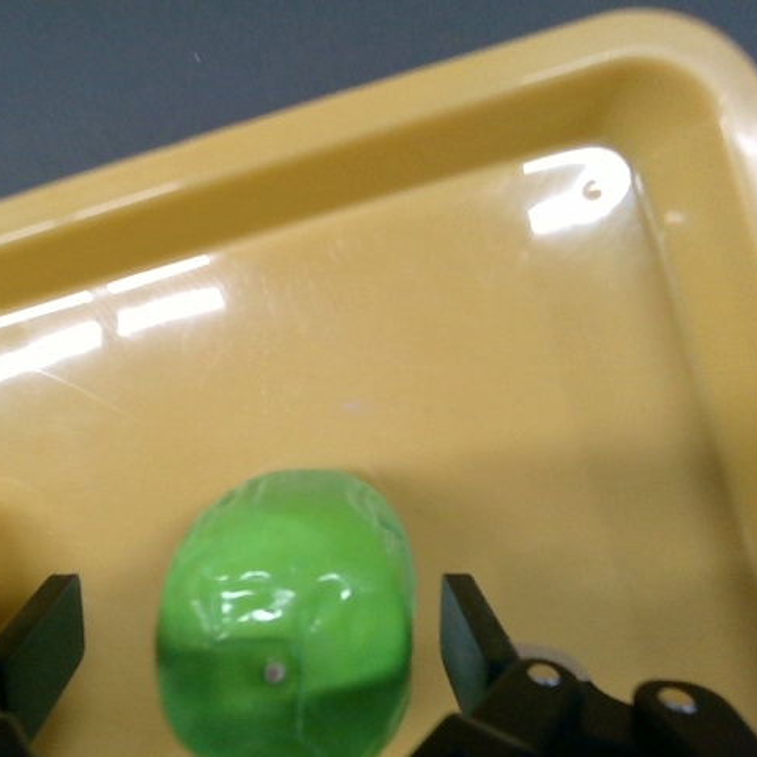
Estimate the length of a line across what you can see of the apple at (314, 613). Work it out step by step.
Physical size ≈ 5.6 cm
Endpoints: (160, 613), (412, 613)
Size in the image = 412 − 160 = 252 px
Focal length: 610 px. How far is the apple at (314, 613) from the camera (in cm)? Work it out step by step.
Depth = focal length × physical size ÷ size in the image = 610 × 5.6 ÷ 252 = 13.6 cm
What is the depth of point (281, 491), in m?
0.15
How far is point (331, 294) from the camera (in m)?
0.20
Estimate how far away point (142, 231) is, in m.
0.19
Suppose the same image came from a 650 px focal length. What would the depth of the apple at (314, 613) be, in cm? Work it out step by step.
Depth = focal length × physical size ÷ size in the image = 650 × 5.6 ÷ 252 = 14.4 cm
